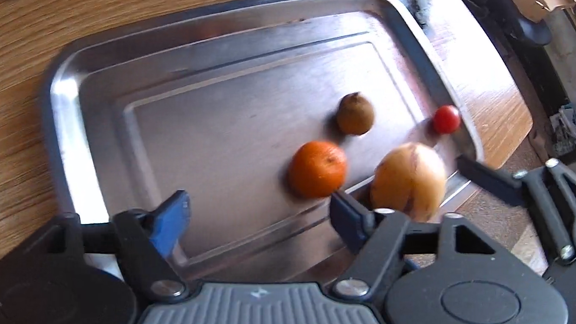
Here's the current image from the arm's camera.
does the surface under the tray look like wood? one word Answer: Yes
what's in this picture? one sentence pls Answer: A black gripper is over a metal tray holding a mandarin, a small brown fruit, a small red tomato and a larger yellowish fruit.
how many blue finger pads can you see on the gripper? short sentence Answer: There are two blue finger pads.
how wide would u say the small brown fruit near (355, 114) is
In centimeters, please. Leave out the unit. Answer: 2.6
